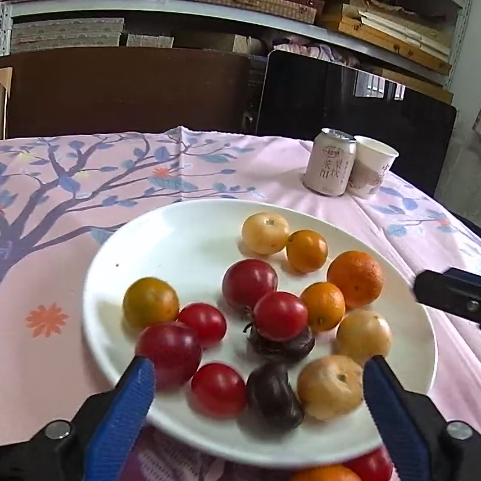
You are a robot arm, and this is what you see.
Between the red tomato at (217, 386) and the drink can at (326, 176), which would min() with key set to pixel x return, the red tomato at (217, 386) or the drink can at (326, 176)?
The red tomato
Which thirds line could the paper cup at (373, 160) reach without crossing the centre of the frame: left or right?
Right
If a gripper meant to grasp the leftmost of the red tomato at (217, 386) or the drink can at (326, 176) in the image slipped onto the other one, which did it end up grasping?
The drink can
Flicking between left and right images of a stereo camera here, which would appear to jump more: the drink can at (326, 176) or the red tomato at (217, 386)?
The red tomato
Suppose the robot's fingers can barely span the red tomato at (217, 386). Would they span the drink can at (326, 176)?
No
